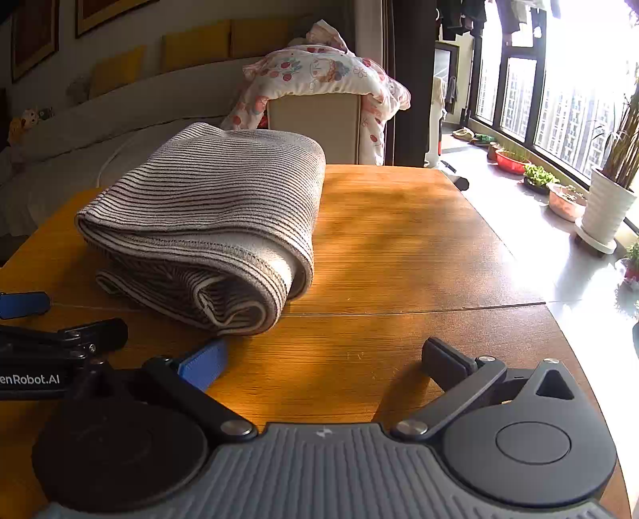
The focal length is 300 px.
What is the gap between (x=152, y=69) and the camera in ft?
3.77

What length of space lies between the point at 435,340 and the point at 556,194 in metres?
2.03

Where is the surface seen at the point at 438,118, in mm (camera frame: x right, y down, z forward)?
(618, -822, 1381)

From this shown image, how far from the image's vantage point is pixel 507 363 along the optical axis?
0.472 feet

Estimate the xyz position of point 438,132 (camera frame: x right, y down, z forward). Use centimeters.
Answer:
(64.2, -77.2, 145.6)

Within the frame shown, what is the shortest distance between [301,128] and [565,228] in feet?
5.50

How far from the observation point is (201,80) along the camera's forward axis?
113.5 cm

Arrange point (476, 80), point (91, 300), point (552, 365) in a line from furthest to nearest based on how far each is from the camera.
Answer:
point (476, 80), point (91, 300), point (552, 365)

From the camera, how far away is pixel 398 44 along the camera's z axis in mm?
873

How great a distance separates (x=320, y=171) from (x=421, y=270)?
0.10 metres

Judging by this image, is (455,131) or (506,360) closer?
(506,360)

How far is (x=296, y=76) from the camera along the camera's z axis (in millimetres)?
588

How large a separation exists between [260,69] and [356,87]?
24.7 cm

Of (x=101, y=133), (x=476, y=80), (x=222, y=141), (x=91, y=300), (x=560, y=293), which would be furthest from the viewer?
(x=476, y=80)

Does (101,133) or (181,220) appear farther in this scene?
(101,133)

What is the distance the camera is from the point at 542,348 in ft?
0.49

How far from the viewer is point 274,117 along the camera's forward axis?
2.199ft

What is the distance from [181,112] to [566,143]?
273.5cm

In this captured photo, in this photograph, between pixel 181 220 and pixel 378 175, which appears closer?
pixel 181 220

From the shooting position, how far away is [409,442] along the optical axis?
54 mm

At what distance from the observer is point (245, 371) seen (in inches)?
5.72

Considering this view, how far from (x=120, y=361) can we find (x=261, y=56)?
145.5 cm

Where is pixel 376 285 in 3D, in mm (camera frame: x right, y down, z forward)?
(35, 10, 198)
